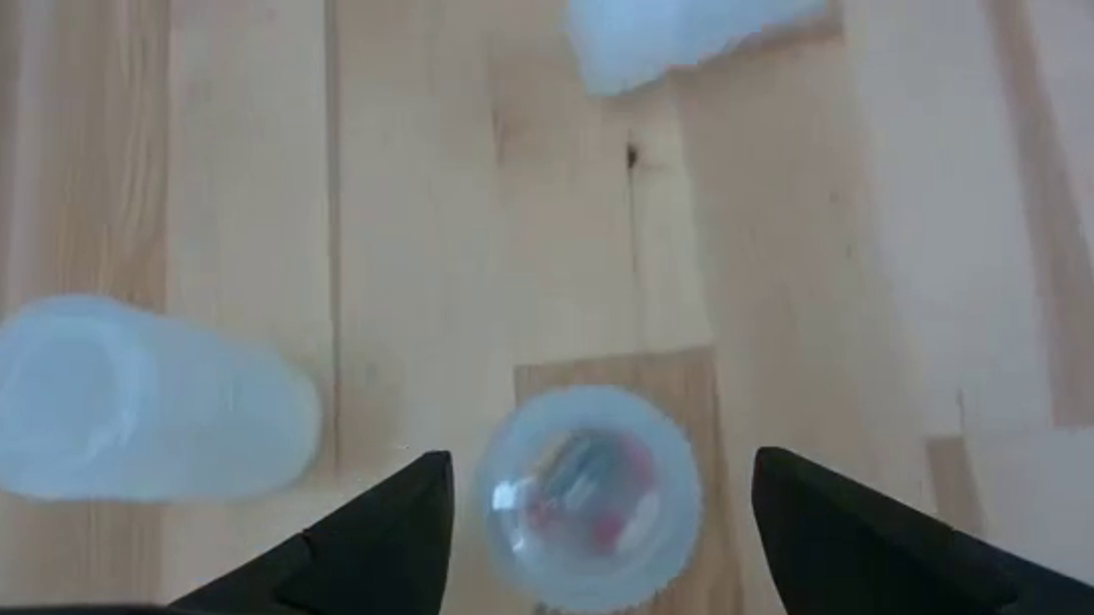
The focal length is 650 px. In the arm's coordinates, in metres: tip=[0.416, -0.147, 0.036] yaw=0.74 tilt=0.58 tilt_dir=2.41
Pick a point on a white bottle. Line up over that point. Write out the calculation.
White bottle: at (129, 409)
Going straight down, the gripper lands at: (601, 489)
Error right in the image ≈ -0.071 m
Error up in the image ≈ 0.010 m
Image right, in the arm's axes = (cos(yaw), sin(yaw)) = (cos(0.74), sin(0.74)) = (0.738, 0.674)
Image up, in the arm's axes = (-sin(yaw), cos(yaw)) = (-0.674, 0.738)
Move = error right × image right + error up × image up = -0.071 × (0.738, 0.674) + 0.010 × (-0.674, 0.738) = (-0.059, -0.040) m
New position = tip + move = (0.416, -0.147) + (-0.059, -0.040) = (0.357, -0.187) m
Distance to move = √((-0.059)² + (-0.040)²) = 0.071 m
Lined up already (within 0.02 m)? 0.071 ≥ 0.02, so no
